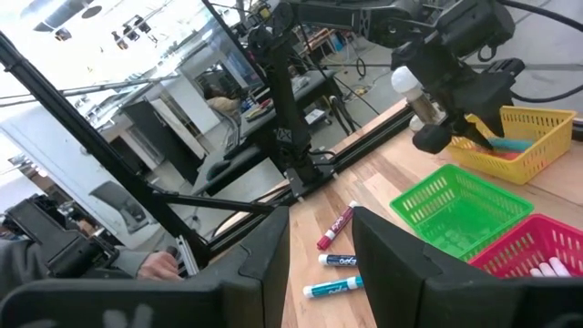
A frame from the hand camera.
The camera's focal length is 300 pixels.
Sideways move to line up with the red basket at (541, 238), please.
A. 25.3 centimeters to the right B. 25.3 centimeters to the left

A

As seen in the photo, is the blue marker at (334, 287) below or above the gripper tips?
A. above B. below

B

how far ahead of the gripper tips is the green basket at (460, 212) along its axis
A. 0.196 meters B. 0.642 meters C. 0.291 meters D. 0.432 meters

C

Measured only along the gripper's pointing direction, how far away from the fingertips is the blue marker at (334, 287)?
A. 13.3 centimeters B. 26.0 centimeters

B

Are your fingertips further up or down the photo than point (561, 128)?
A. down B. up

A

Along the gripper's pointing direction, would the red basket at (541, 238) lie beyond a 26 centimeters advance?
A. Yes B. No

B

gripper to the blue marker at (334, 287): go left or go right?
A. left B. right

B

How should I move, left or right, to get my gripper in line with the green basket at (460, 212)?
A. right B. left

A

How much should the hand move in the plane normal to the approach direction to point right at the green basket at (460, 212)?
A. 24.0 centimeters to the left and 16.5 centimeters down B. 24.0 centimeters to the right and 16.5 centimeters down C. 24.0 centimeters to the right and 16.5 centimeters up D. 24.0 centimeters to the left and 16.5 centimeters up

B

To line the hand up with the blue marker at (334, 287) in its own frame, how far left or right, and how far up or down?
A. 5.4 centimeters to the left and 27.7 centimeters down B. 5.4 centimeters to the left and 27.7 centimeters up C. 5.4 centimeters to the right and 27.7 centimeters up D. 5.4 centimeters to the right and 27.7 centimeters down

D

